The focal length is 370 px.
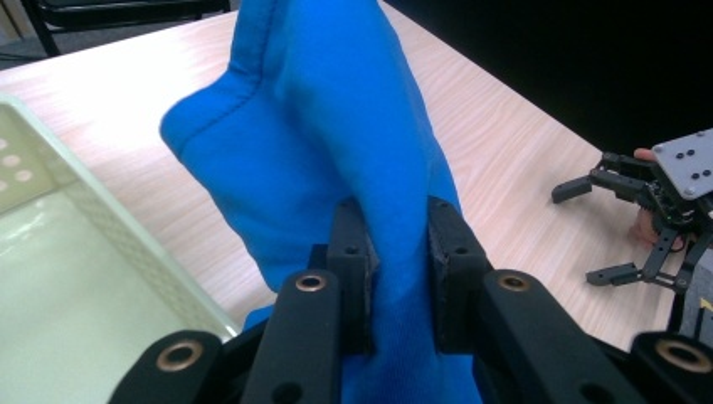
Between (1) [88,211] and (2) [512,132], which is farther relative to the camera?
(2) [512,132]

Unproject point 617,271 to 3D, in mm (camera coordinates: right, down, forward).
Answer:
(237, 63, 329)

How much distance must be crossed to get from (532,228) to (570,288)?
0.068 metres

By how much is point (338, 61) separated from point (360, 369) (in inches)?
2.94

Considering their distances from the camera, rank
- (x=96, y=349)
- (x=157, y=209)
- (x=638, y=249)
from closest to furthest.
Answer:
(x=96, y=349) → (x=157, y=209) → (x=638, y=249)

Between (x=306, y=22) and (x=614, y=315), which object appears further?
(x=614, y=315)

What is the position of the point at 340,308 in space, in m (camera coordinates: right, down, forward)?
(-0.003, 0.019, 0.066)

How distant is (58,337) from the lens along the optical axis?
0.742 ft

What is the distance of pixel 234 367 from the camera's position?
0.064m

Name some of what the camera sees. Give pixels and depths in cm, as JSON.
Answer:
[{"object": "basket", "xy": [76, 253], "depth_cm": 25.6}]

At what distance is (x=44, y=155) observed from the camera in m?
0.249

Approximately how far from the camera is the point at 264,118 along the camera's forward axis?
0.119m

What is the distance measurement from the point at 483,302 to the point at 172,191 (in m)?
0.296

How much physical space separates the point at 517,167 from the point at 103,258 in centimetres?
41.5

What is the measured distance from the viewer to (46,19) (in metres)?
0.787

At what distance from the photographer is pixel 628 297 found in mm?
356

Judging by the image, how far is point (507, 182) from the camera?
410 millimetres

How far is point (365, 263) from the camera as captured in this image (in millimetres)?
78
